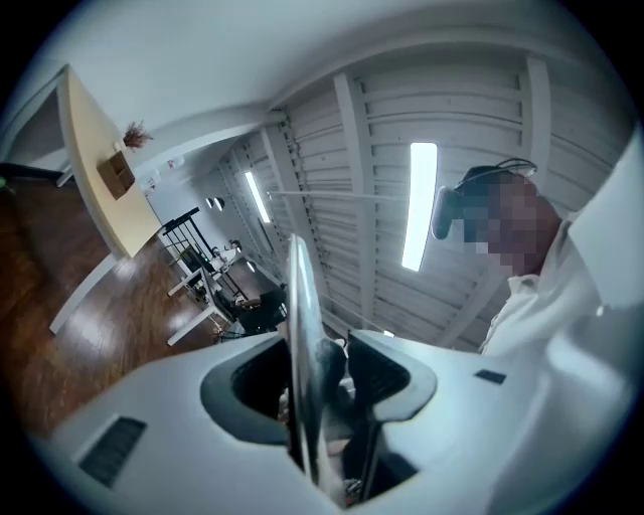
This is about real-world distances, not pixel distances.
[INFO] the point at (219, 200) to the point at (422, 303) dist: 5.93 m
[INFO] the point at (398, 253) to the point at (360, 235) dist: 0.61 m
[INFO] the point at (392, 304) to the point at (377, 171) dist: 2.31 m
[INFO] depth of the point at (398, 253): 1.96 m
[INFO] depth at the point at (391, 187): 1.50 m
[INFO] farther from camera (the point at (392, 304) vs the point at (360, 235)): The point at (392, 304)
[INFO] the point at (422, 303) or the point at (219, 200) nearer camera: The point at (422, 303)
